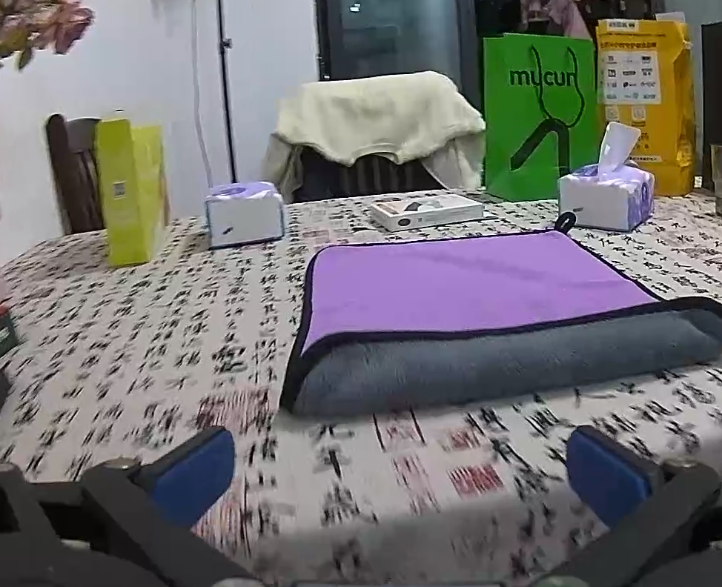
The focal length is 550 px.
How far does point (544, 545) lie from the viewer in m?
0.23

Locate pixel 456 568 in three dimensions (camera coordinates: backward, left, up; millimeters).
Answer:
(-231, -42, -127)

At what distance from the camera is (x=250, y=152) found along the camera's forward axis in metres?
1.99

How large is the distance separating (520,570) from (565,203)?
52.0cm

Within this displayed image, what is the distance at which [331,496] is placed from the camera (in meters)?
0.24

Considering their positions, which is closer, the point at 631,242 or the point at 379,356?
the point at 379,356

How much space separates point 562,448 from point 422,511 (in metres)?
0.08

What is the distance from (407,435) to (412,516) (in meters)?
0.06

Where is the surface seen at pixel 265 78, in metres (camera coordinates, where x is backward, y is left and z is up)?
(-1.957, 0.370, 0.806)

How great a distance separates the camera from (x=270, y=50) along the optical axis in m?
1.95

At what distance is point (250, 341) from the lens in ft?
1.33

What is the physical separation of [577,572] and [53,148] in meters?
1.13

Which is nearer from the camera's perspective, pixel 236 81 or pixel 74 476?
pixel 74 476

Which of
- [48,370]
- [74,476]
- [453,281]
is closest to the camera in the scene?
[74,476]

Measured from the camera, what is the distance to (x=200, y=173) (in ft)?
6.10

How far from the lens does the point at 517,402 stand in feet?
0.97

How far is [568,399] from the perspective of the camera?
0.29 meters

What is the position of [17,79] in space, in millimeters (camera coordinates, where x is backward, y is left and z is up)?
(-802, 623, 379)

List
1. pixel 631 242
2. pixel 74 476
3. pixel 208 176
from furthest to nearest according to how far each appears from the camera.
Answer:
pixel 208 176 → pixel 631 242 → pixel 74 476

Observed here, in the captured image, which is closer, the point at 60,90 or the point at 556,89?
the point at 556,89

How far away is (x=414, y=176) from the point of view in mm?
1676

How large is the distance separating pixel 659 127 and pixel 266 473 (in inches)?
33.35

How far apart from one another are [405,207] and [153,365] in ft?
1.45
